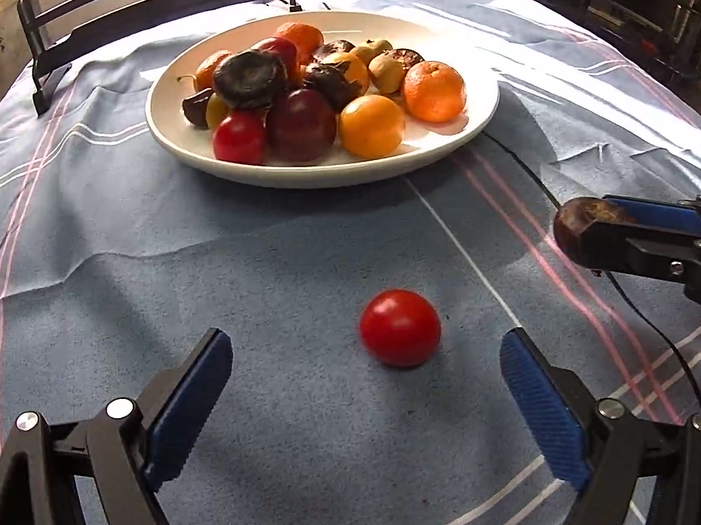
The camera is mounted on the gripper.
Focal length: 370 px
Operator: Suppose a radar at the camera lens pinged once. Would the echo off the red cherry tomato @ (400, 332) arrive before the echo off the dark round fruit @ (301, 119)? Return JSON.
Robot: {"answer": "yes"}
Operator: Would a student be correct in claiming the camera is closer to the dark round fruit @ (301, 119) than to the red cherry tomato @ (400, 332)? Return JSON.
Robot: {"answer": "no"}
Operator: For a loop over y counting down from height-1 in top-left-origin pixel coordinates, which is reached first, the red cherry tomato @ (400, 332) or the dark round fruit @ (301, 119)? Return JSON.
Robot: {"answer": "the red cherry tomato"}
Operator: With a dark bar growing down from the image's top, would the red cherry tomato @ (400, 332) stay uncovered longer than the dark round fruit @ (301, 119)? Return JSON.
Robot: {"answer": "yes"}
